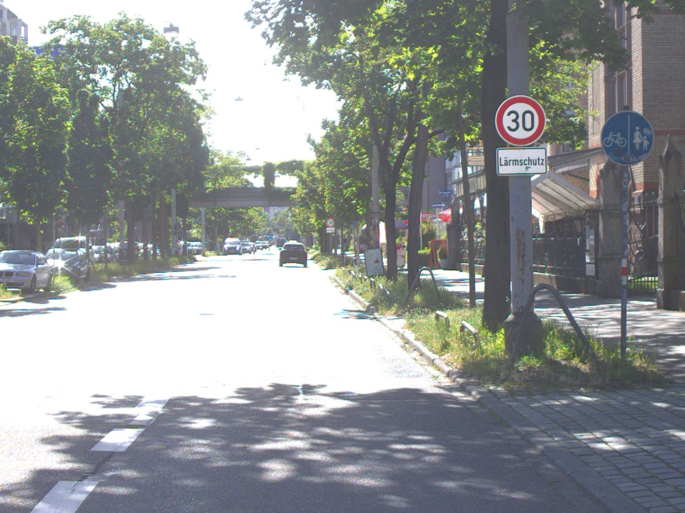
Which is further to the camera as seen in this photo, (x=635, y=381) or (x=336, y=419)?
(x=635, y=381)

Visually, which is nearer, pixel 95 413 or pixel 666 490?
pixel 666 490

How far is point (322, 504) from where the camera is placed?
922 centimetres

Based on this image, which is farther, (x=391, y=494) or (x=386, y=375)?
(x=386, y=375)

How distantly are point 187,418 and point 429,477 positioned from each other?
421cm

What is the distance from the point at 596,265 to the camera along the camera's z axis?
123 feet

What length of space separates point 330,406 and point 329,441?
266 centimetres

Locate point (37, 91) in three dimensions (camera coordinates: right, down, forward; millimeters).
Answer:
(-9241, -4969, 47370)

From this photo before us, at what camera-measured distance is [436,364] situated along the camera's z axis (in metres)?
20.6

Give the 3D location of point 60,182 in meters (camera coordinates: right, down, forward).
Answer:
(-10.14, -2.63, 56.21)

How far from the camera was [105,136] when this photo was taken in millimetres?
69444

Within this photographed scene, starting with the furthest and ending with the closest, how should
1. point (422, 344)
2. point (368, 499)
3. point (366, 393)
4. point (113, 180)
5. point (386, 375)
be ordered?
point (113, 180), point (422, 344), point (386, 375), point (366, 393), point (368, 499)

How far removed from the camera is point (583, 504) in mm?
9393

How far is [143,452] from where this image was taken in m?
11.7

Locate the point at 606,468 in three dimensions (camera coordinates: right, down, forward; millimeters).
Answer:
(1760, 1406, 10517)

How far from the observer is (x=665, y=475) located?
10058 mm

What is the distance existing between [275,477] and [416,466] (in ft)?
3.65

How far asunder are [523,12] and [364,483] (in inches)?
482

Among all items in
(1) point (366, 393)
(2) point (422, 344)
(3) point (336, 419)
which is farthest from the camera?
(2) point (422, 344)

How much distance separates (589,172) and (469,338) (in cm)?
4243

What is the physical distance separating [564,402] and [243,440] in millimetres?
3645

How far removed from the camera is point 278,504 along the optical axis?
9216 millimetres

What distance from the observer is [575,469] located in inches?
416
